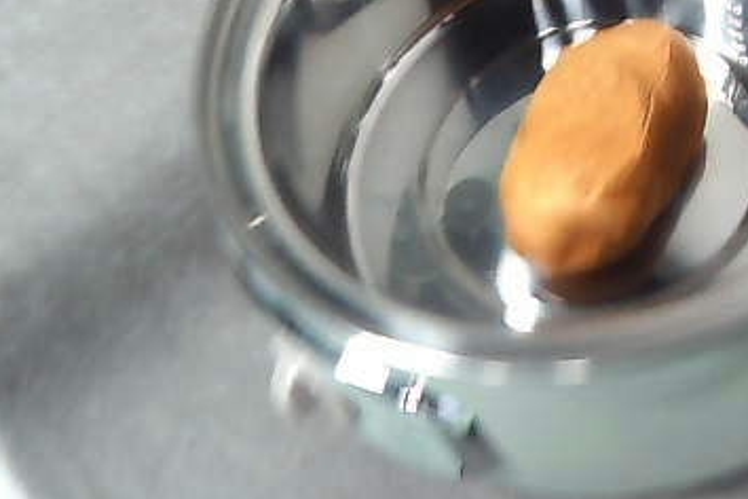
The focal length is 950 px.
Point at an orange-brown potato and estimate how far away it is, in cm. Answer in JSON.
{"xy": [609, 138], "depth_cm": 30.0}
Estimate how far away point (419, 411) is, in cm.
27.8
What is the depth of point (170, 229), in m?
0.475
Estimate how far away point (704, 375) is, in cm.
24.4
